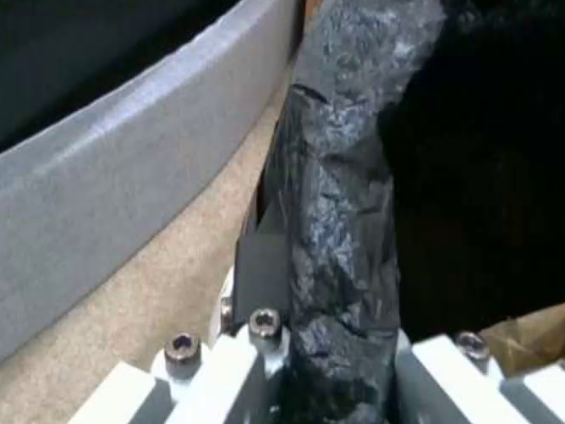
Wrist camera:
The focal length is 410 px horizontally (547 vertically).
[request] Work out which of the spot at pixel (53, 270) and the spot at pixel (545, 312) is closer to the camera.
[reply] The spot at pixel (545, 312)
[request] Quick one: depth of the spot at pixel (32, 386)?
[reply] 48 cm
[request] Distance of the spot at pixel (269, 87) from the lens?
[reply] 86 cm
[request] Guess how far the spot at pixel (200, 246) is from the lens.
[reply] 64 cm
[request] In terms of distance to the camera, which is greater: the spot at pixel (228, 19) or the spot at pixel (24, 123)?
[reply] The spot at pixel (228, 19)
